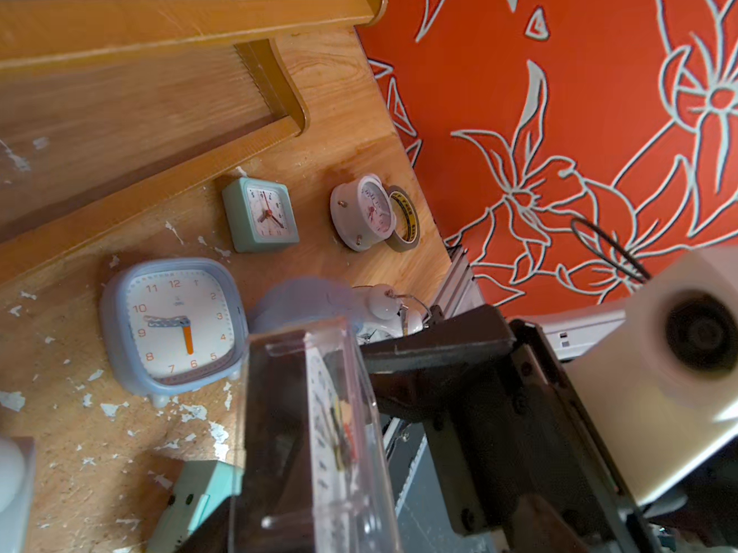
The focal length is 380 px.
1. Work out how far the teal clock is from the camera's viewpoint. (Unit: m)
0.362 m
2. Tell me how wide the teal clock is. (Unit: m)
0.066 m
